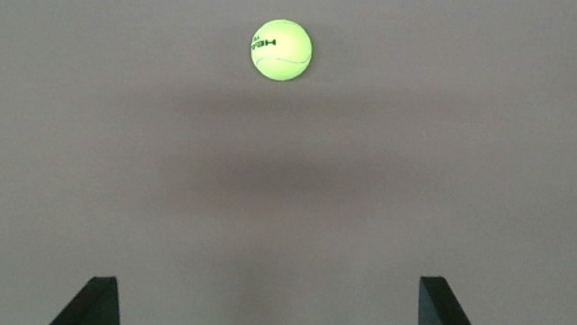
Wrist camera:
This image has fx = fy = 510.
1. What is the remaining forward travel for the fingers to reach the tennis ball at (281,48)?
37.1 centimeters
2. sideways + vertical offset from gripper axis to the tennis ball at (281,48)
left by 1.2 centimeters / up by 7.6 centimeters
